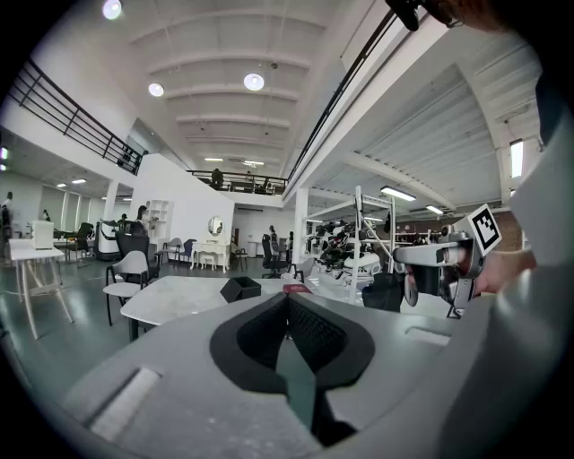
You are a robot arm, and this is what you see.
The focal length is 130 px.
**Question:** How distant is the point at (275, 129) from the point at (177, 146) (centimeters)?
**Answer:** 532 cm

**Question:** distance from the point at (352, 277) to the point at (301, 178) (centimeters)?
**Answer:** 258 cm

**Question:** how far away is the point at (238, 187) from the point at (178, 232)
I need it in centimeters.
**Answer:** 325 cm

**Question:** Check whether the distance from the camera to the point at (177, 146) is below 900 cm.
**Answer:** Yep

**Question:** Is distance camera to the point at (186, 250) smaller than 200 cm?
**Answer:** Nope

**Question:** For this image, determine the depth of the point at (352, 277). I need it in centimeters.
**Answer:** 132 cm

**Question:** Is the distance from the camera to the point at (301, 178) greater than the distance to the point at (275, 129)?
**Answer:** Nope

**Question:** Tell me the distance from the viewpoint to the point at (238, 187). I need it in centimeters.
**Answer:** 590 cm

